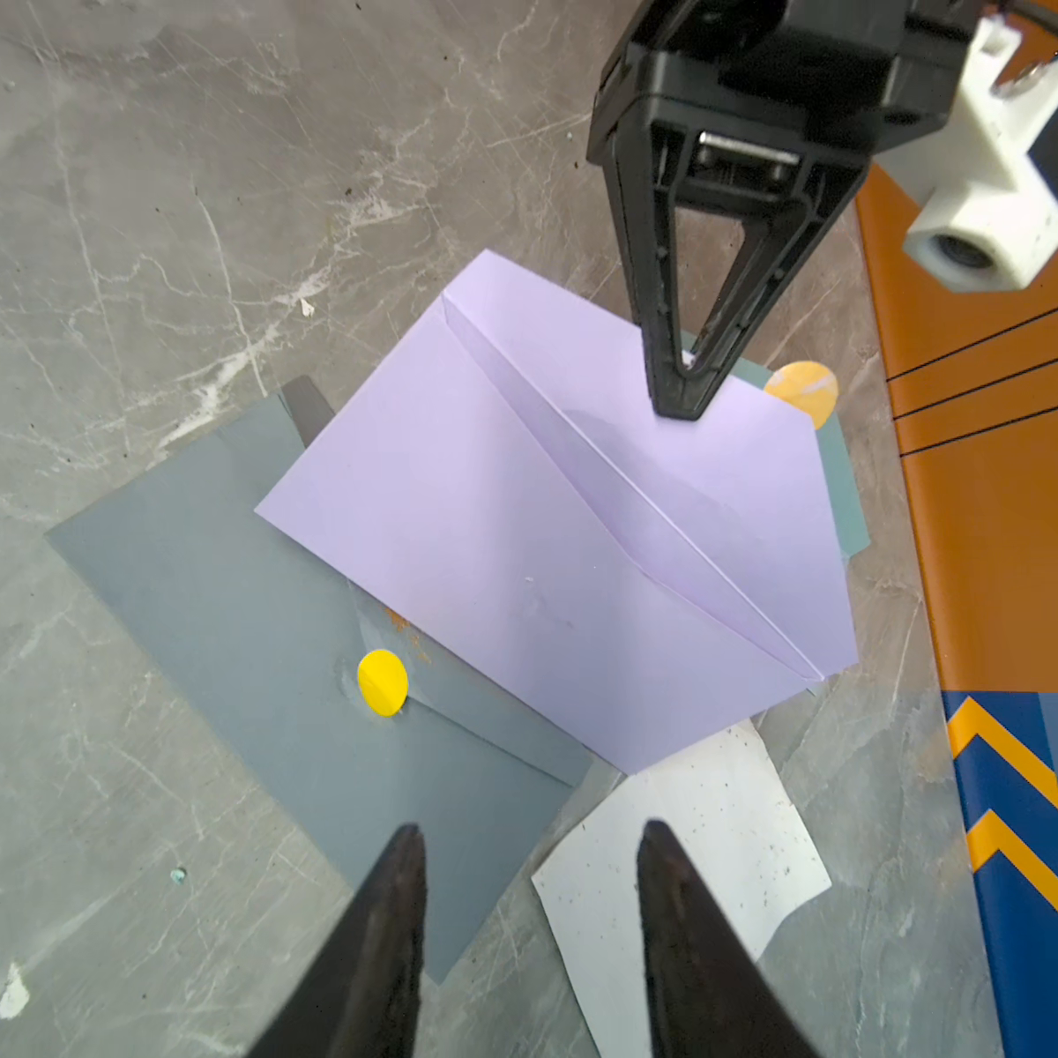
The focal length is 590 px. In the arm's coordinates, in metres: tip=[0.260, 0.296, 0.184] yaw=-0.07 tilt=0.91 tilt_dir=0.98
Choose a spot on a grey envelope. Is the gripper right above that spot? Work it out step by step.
Grey envelope: pixel (236, 596)
Where the gripper would land: (305, 765)
Offset right in the picture ≈ -0.032 m
Offset up in the picture ≈ 0.059 m
Picture right, in the arm's axes = (cos(yaw), sin(yaw)) = (cos(-0.07), sin(-0.07)) = (0.998, -0.070)
Picture up, in the arm's axes = (-sin(yaw), cos(yaw)) = (0.070, 0.998)
Move = offset right * picture right + offset up * picture up = -0.032 * (0.998, -0.070) + 0.059 * (0.070, 0.998) = (-0.028, 0.061) m
Target = tip + move = (0.260, 0.296) + (-0.028, 0.061) = (0.232, 0.357) m
Distance to move = sqrt((-0.028)^2 + 0.061^2) = 0.067 m
Lined up (within 0.02 m)? 0.067 >= 0.02, so no
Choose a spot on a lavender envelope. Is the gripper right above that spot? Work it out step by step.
Lavender envelope: pixel (556, 549)
Where the gripper would land: (305, 765)
Offset right in the picture ≈ 0.066 m
Offset up in the picture ≈ 0.075 m
Picture right, in the arm's axes = (cos(yaw), sin(yaw)) = (cos(-0.07), sin(-0.07)) = (0.998, -0.070)
Picture up, in the arm's axes = (-sin(yaw), cos(yaw)) = (0.070, 0.998)
Move = offset right * picture right + offset up * picture up = 0.066 * (0.998, -0.070) + 0.075 * (0.070, 0.998) = (0.071, 0.070) m
Target = tip + move = (0.260, 0.296) + (0.071, 0.070) = (0.331, 0.366) m
Distance to move = sqrt(0.071^2 + 0.070^2) = 0.100 m
Lined up (within 0.02 m)? 0.100 >= 0.02, so no
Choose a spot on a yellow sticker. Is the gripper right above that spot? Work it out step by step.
Yellow sticker: pixel (382, 681)
Where the gripper would land: (305, 765)
Offset right in the picture ≈ 0.027 m
Offset up in the picture ≈ 0.031 m
Picture right, in the arm's axes = (cos(yaw), sin(yaw)) = (cos(-0.07), sin(-0.07)) = (0.998, -0.070)
Picture up, in the arm's axes = (-sin(yaw), cos(yaw)) = (0.070, 0.998)
Move = offset right * picture right + offset up * picture up = 0.027 * (0.998, -0.070) + 0.031 * (0.070, 0.998) = (0.029, 0.029) m
Target = tip + move = (0.260, 0.296) + (0.029, 0.029) = (0.289, 0.325) m
Distance to move = sqrt(0.029^2 + 0.029^2) = 0.041 m
Lined up (within 0.02 m)? 0.041 >= 0.02, so no
